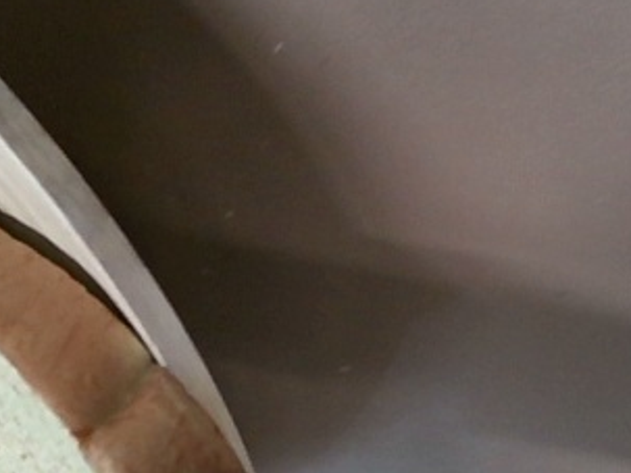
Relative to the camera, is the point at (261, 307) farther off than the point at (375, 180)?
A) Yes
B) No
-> A
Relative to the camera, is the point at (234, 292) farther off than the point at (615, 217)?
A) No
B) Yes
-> B
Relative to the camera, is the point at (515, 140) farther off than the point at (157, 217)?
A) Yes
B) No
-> B
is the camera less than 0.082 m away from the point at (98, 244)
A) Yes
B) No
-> B
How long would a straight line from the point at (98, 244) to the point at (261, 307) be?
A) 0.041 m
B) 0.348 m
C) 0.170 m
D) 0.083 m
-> D
